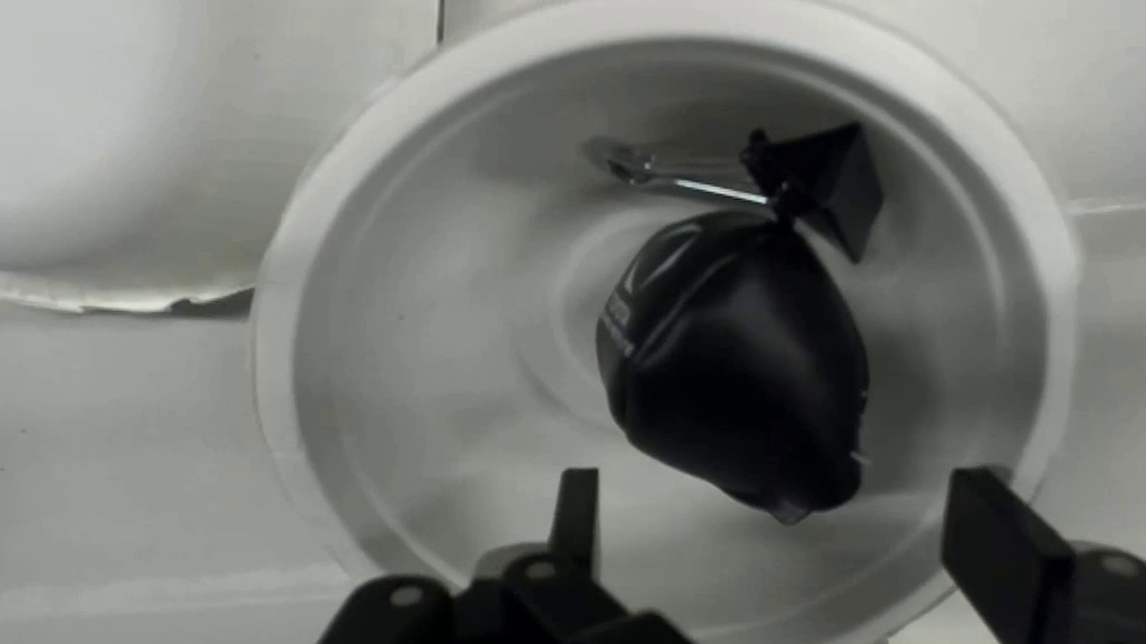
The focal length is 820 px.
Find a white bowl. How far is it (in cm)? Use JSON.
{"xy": [457, 240], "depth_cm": 17.0}
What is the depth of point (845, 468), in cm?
16.2
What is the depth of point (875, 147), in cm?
14.6
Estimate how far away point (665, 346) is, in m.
0.15
